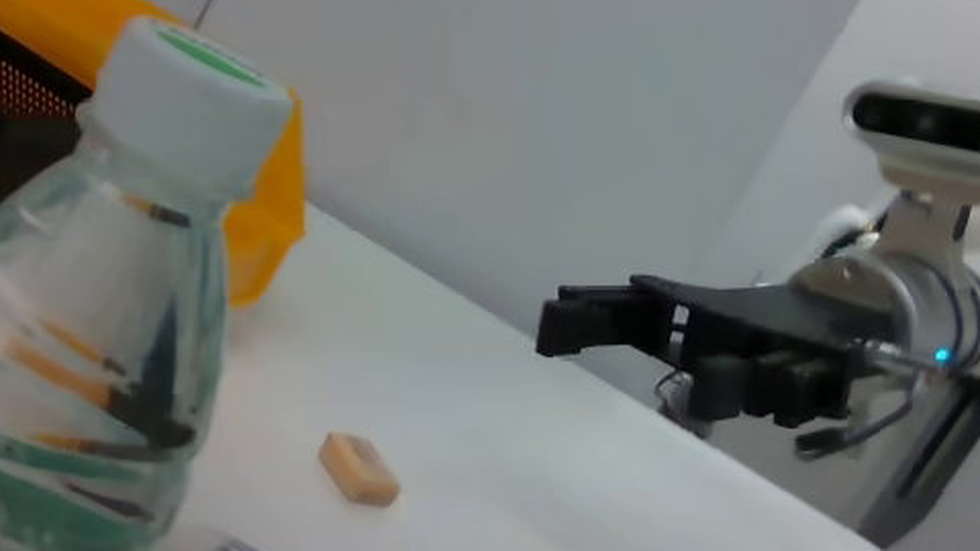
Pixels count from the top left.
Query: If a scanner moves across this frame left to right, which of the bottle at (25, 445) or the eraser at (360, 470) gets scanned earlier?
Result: The bottle.
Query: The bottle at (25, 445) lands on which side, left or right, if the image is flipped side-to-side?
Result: Right.
